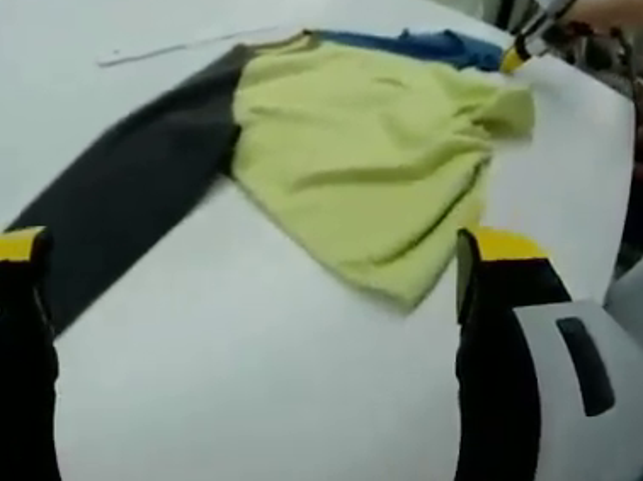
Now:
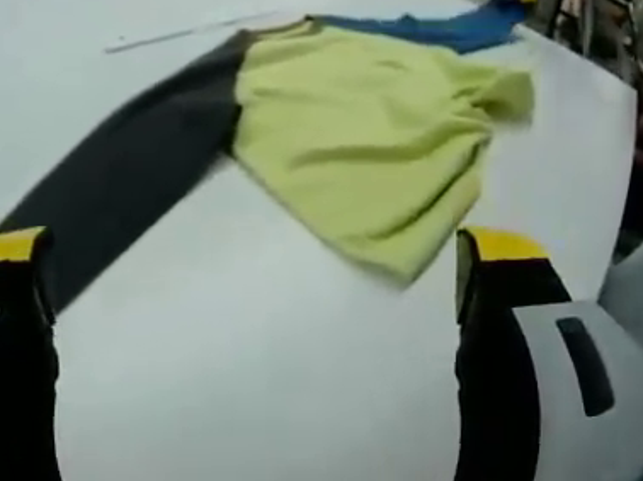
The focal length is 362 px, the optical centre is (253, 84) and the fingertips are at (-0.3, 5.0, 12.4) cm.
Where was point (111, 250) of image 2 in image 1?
[110, 271]
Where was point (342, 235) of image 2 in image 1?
[344, 260]
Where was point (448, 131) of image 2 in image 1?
[449, 151]
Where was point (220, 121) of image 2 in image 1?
[218, 142]
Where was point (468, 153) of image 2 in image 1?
[470, 174]
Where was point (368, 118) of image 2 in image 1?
[367, 138]
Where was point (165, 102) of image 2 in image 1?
[162, 120]
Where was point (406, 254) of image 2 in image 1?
[408, 279]
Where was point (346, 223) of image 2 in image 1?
[347, 248]
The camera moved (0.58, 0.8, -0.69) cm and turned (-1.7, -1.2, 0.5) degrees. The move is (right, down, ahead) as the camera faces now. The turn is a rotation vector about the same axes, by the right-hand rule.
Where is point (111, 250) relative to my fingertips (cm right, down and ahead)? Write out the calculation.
Same point in image 1: (110, 271)
Lens distortion: too large to triangulate
Depth: about 21.7 cm
Right of the camera: about -9.8 cm
Down from the camera: about 11.5 cm
From the fingertips = (right, down, depth) - fingertips = (-9.8, 11.5, 21.7) - (-0.3, 5.0, 12.4) = (-9.5, 6.5, 9.3) cm
Between the fingers? no
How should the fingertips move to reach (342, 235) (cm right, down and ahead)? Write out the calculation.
Same point in image 1: (344, 260)
Lens distortion: too large to triangulate
Depth: about 23.1 cm
Right of the camera: about 6.2 cm
Down from the camera: about 10.5 cm
From the fingertips = (right, down, depth) - fingertips = (6.2, 10.5, 23.1) - (-0.3, 5.0, 12.4) = (6.5, 5.5, 10.7) cm
Between the fingers? no
